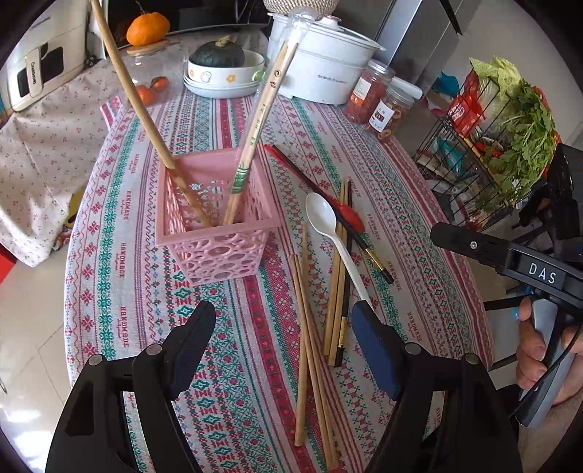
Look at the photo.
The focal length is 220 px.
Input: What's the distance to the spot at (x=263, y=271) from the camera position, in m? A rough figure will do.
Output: 0.23
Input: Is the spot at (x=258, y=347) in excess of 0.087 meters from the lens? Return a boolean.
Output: True
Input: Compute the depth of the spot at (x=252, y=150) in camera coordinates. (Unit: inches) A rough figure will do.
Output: 6
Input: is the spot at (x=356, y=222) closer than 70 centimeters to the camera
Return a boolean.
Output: True
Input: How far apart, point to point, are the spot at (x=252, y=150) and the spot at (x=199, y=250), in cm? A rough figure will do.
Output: 8
